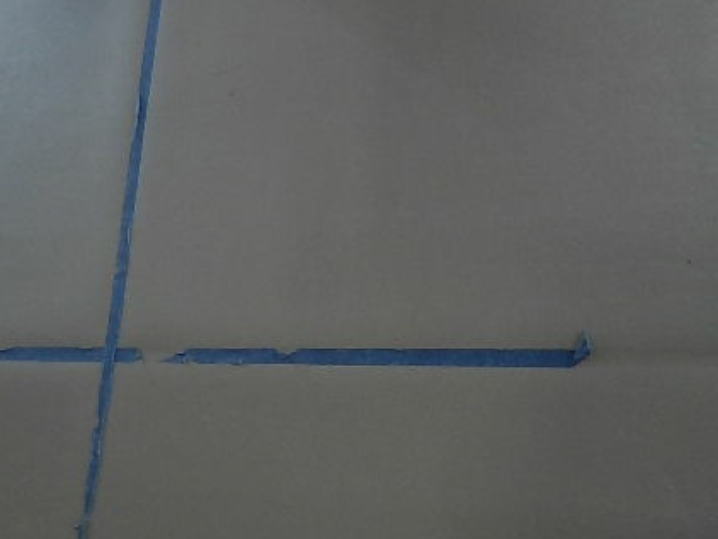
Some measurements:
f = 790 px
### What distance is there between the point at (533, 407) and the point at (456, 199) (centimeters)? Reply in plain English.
Measured in 3D, the distance from the point at (533, 407) to the point at (456, 199) is 12.9 centimeters.

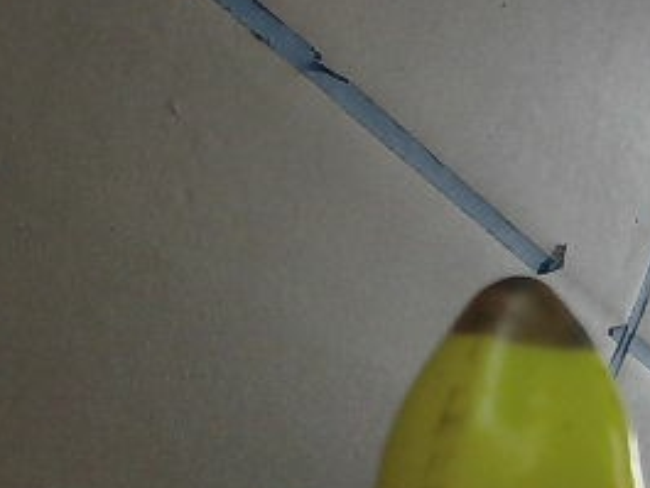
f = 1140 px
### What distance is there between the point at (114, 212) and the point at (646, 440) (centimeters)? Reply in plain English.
Measured in 3D, the distance from the point at (114, 212) to the point at (646, 440) is 37.6 centimeters.

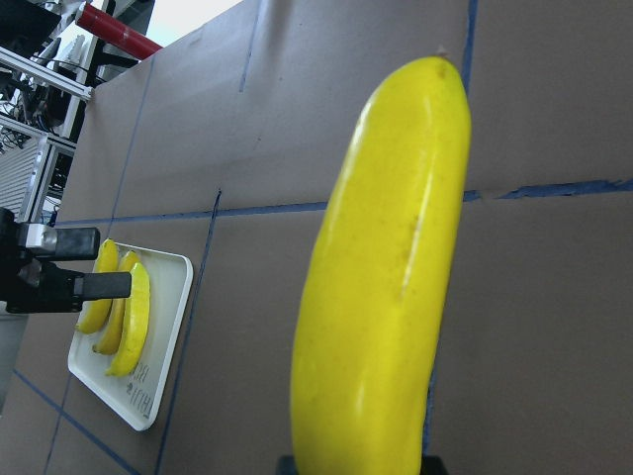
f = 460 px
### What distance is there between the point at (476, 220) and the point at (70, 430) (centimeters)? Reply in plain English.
Measured in 3D, the distance from the point at (476, 220) to the point at (70, 430) is 84.5 centimeters.

